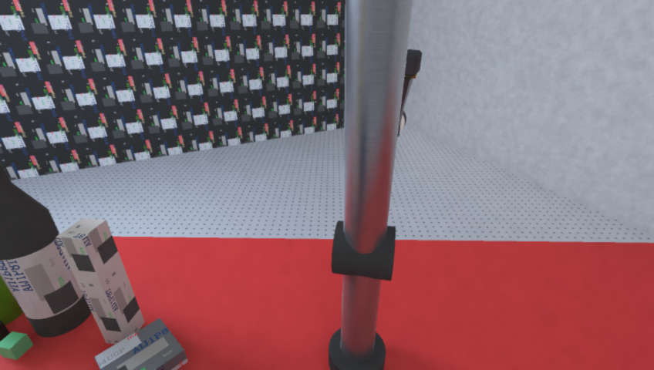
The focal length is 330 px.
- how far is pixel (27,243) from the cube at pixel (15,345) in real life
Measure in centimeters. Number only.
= 15.6
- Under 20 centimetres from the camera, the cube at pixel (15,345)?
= No
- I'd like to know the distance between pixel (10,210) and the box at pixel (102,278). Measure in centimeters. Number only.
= 14.0
